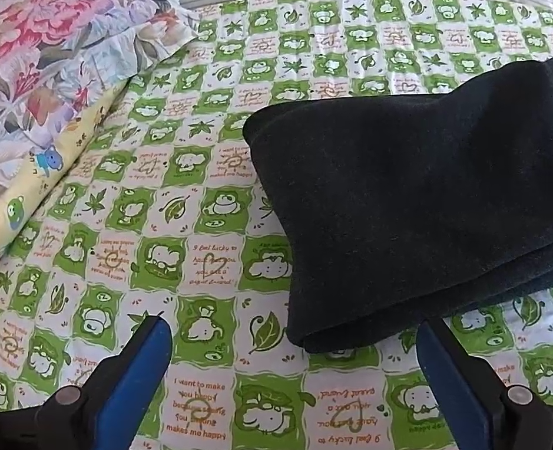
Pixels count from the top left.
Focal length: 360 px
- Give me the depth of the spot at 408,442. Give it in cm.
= 14.7
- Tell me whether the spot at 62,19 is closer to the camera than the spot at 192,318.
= no
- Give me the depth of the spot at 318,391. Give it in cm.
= 17.3
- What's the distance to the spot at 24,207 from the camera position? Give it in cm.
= 27.4
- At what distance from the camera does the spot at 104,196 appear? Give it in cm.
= 29.1
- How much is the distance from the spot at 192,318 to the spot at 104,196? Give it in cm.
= 15.0
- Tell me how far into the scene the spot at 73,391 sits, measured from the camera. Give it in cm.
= 7.2
